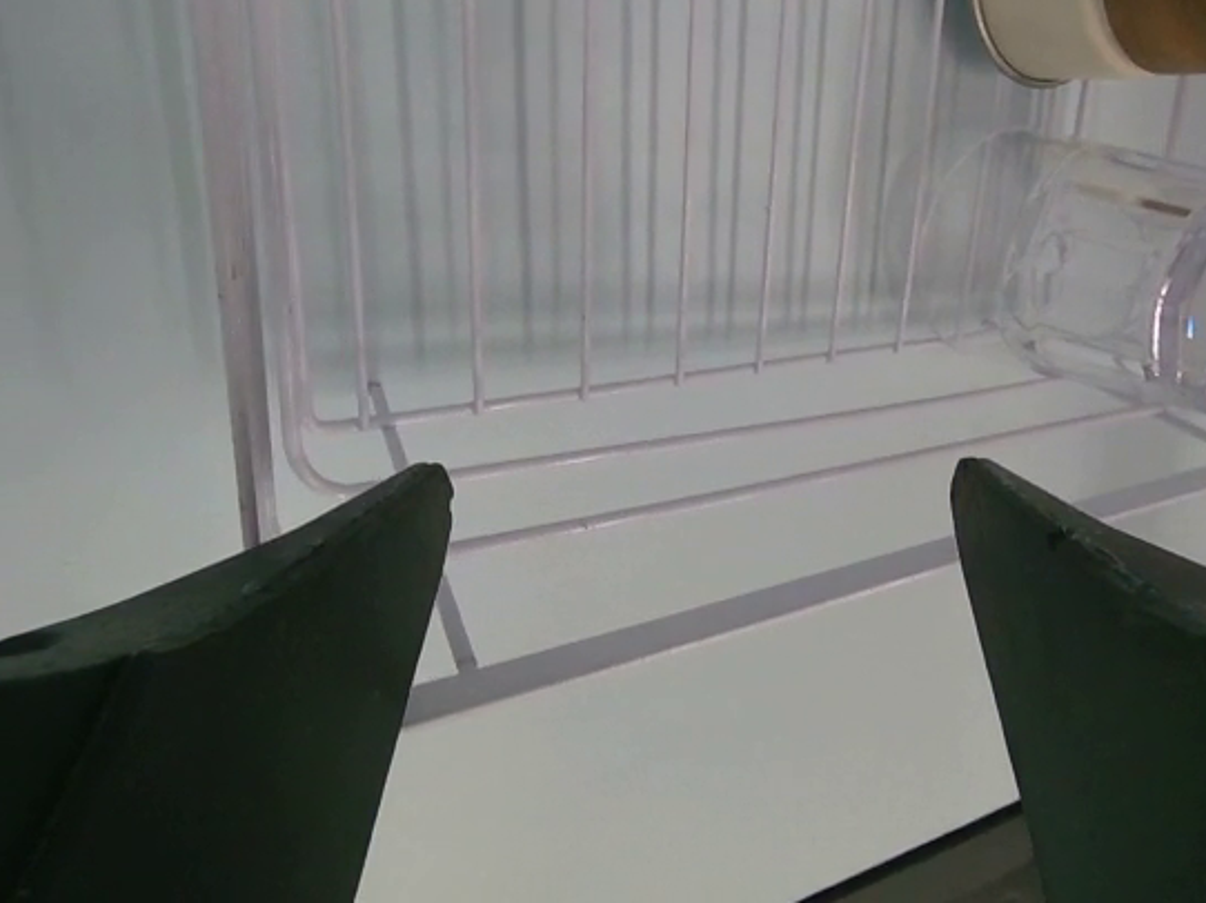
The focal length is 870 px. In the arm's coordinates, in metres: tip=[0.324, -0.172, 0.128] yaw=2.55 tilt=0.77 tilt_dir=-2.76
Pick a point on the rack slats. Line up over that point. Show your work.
Rack slats: pixel (590, 172)
Going straight down, the gripper lands at: (502, 340)
Gap right in the picture: about 0.021 m
Gap up in the picture: about 0.048 m
Picture right, in the arm's axes = (cos(yaw), sin(yaw)) = (cos(2.55), sin(2.55)) = (-0.830, 0.558)
Picture up, in the arm's axes = (-sin(yaw), cos(yaw)) = (-0.558, -0.830)
Move = gap right * picture right + gap up * picture up = 0.021 * (-0.830, 0.558) + 0.048 * (-0.558, -0.830) = (-0.044, -0.028) m
Target = tip + move = (0.324, -0.172) + (-0.044, -0.028) = (0.280, -0.200) m
Distance to move = sqrt((-0.044)^2 + (-0.028)^2) = 0.052 m
Lined up to begin with (within 0.02 m)? 0.052 >= 0.02, so no
